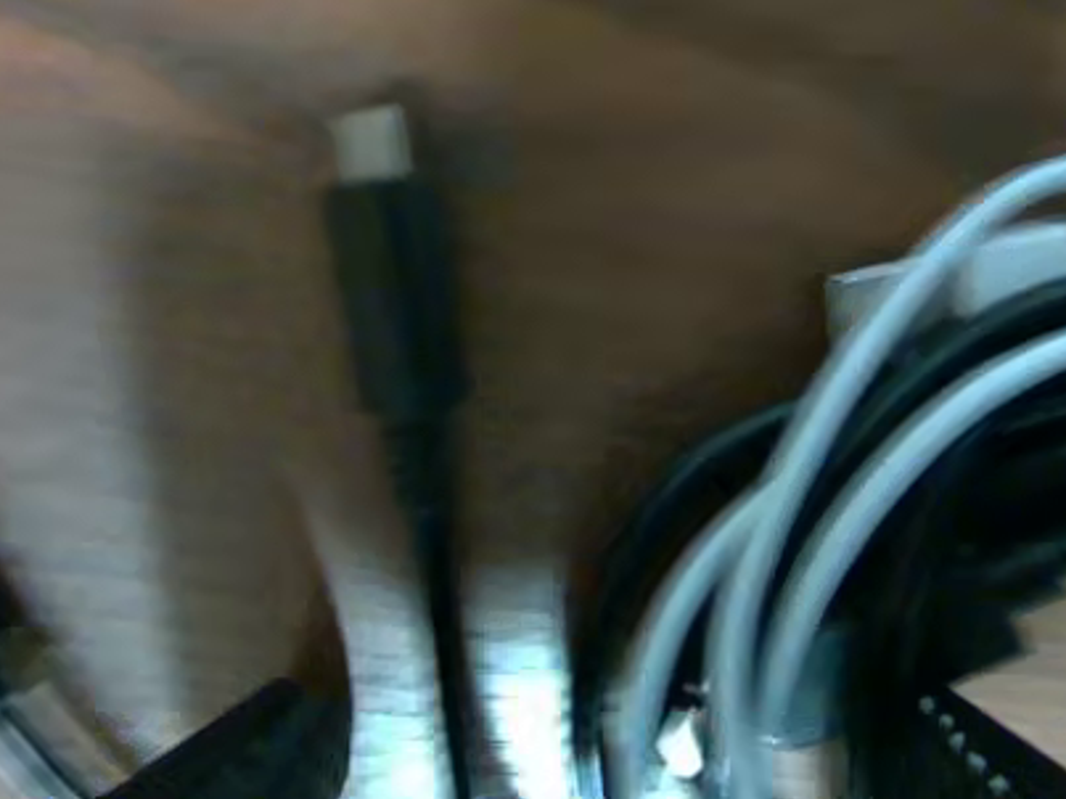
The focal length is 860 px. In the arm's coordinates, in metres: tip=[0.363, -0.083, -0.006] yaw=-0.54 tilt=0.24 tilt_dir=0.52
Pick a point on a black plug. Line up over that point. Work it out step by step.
Black plug: at (387, 265)
Going straight down, the gripper lands at: (601, 731)
Offset right in the picture ≈ -0.021 m
Offset up in the picture ≈ 0.050 m
Picture right, in the arm's axes = (cos(yaw), sin(yaw)) = (cos(-0.54), sin(-0.54)) = (0.858, -0.514)
Picture up, in the arm's axes = (-sin(yaw), cos(yaw)) = (0.514, 0.858)
Move = offset right × picture right + offset up × picture up = -0.021 × (0.858, -0.514) + 0.050 × (0.514, 0.858) = (0.008, 0.054) m
New position = tip + move = (0.363, -0.083) + (0.008, 0.054) = (0.371, -0.029) m
Length of the move = √(0.008² + 0.054²) = 0.055 m
Already lined up (within 0.02 m)? 0.055 ≥ 0.02, so no
